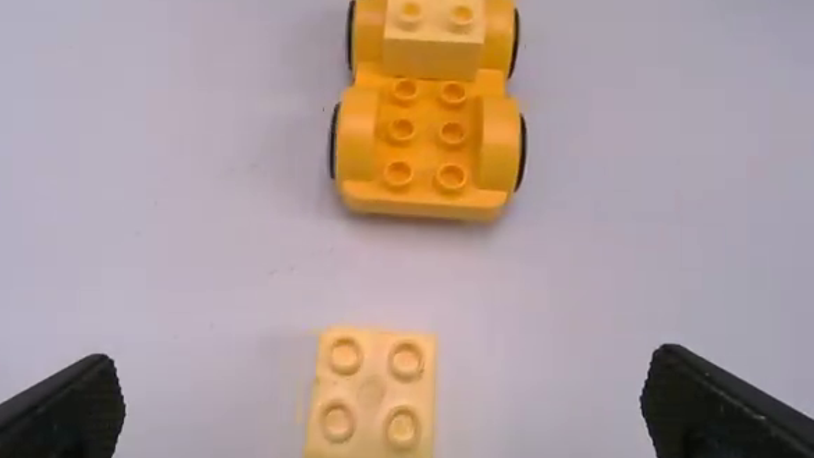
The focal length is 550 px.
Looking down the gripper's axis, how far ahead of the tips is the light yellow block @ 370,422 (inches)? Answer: 0.9 in
